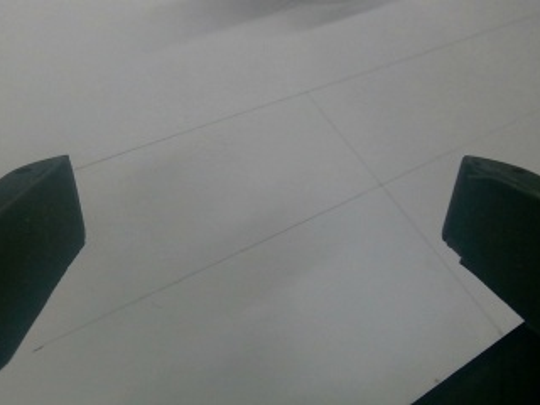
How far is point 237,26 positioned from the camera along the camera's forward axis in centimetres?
31.1

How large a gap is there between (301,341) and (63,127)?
19.8cm

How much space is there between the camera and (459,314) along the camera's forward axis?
0.214 m

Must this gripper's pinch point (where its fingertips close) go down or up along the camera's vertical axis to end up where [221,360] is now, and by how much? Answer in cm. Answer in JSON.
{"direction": "down", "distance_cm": 8.2}

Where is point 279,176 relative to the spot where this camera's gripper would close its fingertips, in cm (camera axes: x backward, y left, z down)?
(-13.2, -1.0, -1.2)

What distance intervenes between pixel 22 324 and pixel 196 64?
0.252 metres

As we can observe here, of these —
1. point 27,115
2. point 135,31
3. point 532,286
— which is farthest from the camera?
point 135,31

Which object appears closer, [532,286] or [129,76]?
[532,286]

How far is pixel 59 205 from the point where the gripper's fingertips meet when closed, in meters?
0.053

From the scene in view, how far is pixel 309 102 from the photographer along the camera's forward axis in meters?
0.279

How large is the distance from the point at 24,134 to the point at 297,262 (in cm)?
19.0

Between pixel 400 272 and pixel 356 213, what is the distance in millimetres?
43

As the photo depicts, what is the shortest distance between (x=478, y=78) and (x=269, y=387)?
0.989 feet

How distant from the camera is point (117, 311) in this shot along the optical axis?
0.592ft

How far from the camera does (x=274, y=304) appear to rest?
19.7cm

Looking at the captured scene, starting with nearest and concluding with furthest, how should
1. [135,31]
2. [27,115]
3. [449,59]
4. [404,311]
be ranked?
1. [404,311]
2. [27,115]
3. [135,31]
4. [449,59]

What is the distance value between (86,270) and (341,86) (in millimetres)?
226

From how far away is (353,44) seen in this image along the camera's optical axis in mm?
322

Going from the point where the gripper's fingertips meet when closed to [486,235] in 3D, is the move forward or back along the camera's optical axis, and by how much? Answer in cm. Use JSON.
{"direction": "back", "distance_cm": 2.6}

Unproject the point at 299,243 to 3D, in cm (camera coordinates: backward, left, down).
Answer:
(-21.9, -1.7, 2.4)

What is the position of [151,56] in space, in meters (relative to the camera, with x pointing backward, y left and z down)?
(-0.276, 0.092, -0.113)

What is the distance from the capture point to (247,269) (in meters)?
0.205

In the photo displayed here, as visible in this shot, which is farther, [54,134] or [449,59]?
[449,59]

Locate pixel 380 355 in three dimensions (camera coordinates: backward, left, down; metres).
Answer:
(-0.195, -0.057, 0.079)

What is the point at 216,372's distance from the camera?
0.175 m

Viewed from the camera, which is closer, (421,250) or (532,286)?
(532,286)

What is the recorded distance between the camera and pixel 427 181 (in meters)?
0.259
